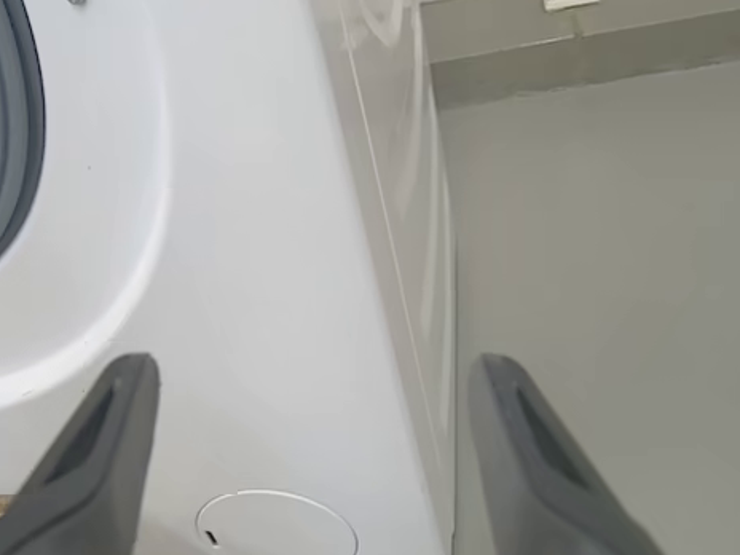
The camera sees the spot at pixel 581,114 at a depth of 97 cm.
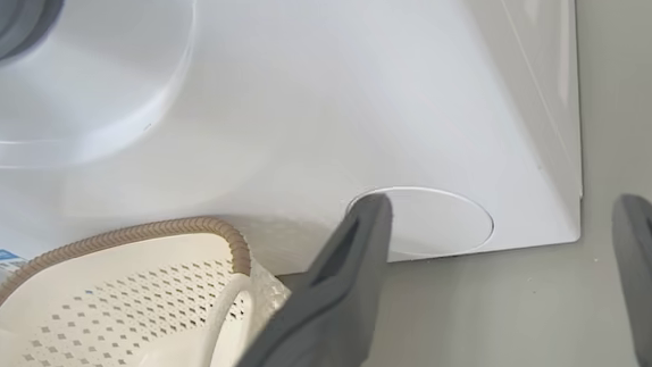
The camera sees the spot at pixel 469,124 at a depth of 30 cm.
